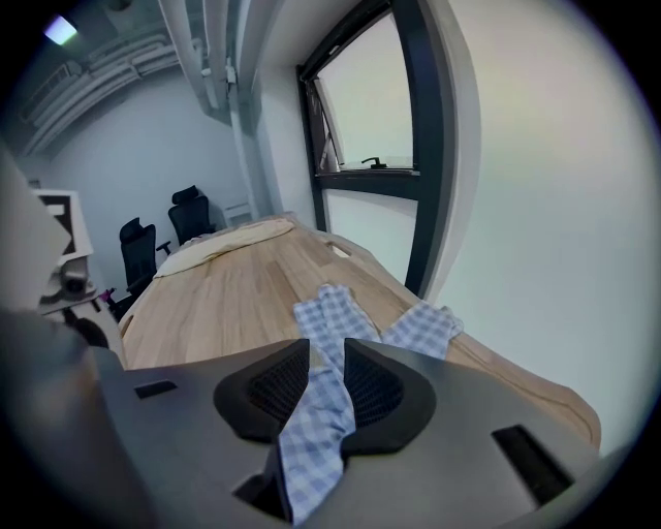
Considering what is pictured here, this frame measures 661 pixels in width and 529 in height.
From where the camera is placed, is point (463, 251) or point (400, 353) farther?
point (463, 251)

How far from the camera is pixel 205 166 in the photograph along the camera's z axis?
1459 millimetres

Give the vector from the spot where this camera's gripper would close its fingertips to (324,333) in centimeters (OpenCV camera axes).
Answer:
(0.4, 5.7, 12.0)

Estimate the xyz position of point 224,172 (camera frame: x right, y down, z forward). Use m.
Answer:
(-1.272, -1.113, 1.595)

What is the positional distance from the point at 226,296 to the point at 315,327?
23.3 cm

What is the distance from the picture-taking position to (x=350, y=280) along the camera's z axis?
1.075 feet

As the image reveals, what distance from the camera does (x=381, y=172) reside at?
603 mm

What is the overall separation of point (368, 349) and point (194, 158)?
2.441 metres

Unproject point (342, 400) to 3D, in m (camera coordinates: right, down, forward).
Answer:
(0.017, 0.150, 0.136)

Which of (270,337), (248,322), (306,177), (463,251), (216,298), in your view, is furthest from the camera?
(306,177)

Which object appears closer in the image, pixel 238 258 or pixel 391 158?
pixel 238 258

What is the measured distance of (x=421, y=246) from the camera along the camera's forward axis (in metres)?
0.507

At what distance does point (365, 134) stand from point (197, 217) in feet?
6.273

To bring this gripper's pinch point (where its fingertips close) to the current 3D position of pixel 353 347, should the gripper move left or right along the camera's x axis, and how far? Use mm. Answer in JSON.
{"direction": "right", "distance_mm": 24}

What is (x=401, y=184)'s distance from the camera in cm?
53.4

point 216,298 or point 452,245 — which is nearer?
point 216,298

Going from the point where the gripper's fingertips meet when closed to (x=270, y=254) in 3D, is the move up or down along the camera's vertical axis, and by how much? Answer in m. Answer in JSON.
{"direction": "up", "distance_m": 0.074}

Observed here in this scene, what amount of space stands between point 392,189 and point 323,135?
0.788 metres

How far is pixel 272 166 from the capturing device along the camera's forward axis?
3.329 feet

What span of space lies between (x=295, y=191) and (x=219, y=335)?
110.4 centimetres

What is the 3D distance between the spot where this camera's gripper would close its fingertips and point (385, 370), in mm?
55

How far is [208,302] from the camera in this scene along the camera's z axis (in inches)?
12.25

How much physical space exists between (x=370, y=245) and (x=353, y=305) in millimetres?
707

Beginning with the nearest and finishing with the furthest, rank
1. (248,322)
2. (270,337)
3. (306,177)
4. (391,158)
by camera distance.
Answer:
1. (270,337)
2. (248,322)
3. (391,158)
4. (306,177)

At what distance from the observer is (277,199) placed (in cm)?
119.9

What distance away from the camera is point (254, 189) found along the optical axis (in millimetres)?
1530

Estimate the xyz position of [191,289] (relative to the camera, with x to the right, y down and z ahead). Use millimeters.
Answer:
(-383, 81, 360)
